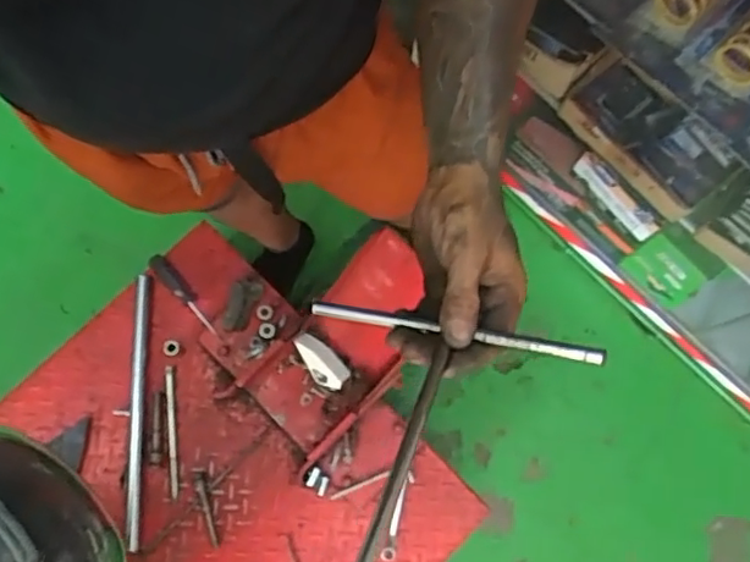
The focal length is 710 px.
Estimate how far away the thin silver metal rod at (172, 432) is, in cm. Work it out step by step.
Opposite edges: (169, 366), (175, 499)
True span parallel to the image plane ≈ 22.1 cm
Span in pixels = √((175 − 169)² + (499 − 366)²) = 133 px
Distance from the camera = focal length × true span ÷ span in pixels = 710 × 22.1 ÷ 133 = 118.0 cm
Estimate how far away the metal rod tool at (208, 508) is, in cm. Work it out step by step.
Opposite edges: (198, 470), (214, 546)
True span parallel to the image plane ≈ 12.7 cm
Span in pixels = √((214 − 198)² + (546 − 470)²) = 78 px
Distance from the camera = focal length × true span ÷ span in pixels = 710 × 12.7 ÷ 78 = 115.6 cm
